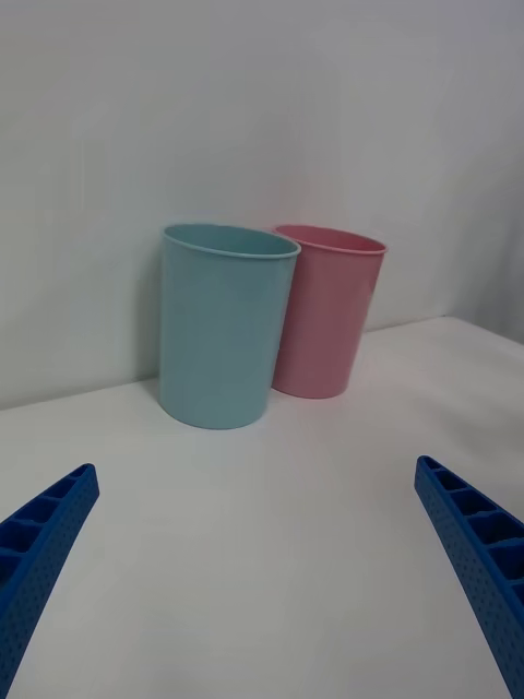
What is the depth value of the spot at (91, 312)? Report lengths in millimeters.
I'd estimate 532 mm.
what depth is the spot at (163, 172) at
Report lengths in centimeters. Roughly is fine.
Close to 51 cm.
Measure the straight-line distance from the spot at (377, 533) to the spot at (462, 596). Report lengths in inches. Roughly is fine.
My estimate is 3 in.
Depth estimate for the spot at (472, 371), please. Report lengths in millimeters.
It's 779 mm away.
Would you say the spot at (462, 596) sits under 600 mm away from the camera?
Yes
